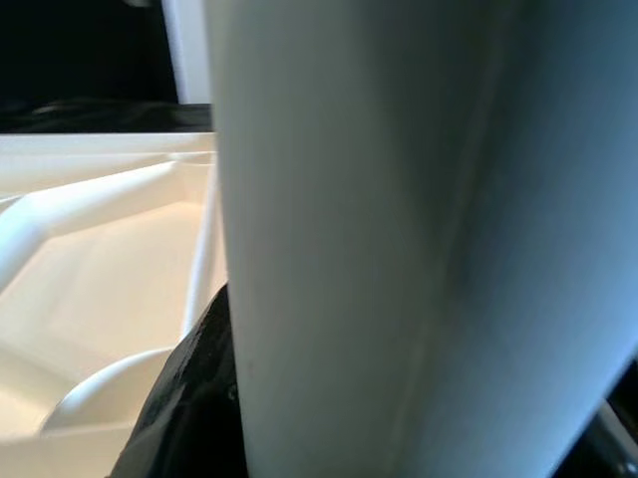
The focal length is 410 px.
Am I right that point (521, 380) is closer to the camera than point (38, 232), or not? (Y/N)
Y
distance from camera to point (488, 155), in inches? Digits only.
1.5
If I'm looking through this camera, how far away is point (554, 385), in inches? Digits only.
2.0
depth of point (588, 253)
[inches] Digits only.
1.7
Let me know the depth of point (335, 298). [inches] Digits only.
1.8
how far away is point (200, 344) from the camera in this shot
[inches] Digits only.
2.5
